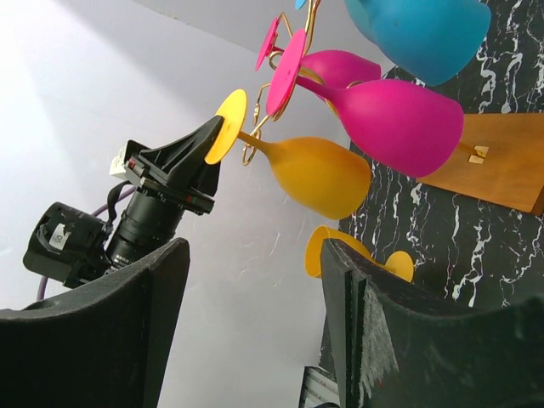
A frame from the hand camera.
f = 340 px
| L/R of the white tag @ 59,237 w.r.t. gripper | left |
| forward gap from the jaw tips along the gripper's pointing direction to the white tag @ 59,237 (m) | 0.106 |
